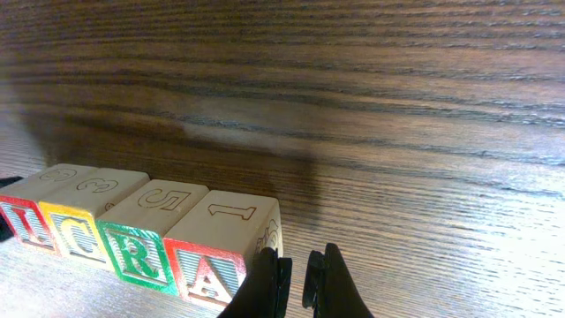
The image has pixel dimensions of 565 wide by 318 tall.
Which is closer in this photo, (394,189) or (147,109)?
(394,189)

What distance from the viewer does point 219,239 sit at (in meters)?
0.088

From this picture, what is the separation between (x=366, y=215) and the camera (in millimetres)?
100

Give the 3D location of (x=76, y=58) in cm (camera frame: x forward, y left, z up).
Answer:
(11.5, 8.3, 4.0)

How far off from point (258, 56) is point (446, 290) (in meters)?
0.104

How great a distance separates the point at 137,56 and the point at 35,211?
0.075 m

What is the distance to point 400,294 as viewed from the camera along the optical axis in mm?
109

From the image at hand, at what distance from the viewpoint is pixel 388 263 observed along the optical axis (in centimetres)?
10.5

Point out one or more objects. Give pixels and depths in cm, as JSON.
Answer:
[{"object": "block", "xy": [213, 266], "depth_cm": 8.8}]

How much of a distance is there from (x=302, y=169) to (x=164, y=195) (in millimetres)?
55

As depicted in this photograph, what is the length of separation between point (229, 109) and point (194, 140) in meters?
0.022

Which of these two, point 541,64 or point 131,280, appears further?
point 131,280

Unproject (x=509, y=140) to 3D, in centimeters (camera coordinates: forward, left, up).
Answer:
(7.6, -6.1, 0.5)

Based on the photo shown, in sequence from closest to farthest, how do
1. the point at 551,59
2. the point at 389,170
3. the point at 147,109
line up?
1. the point at 551,59
2. the point at 389,170
3. the point at 147,109

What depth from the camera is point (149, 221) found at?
0.098 m

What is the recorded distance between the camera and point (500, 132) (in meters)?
0.076

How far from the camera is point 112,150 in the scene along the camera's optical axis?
0.429 ft

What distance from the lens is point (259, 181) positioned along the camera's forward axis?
4.30 inches
